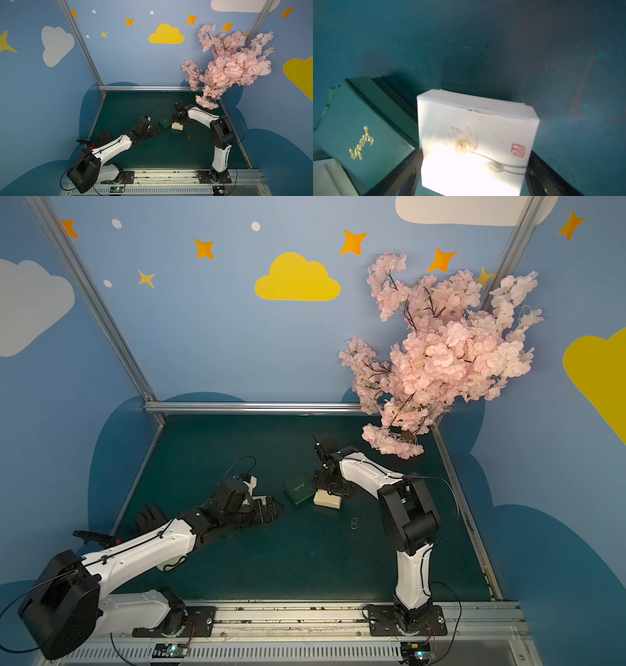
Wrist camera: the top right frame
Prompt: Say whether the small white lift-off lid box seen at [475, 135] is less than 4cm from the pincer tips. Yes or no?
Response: Yes

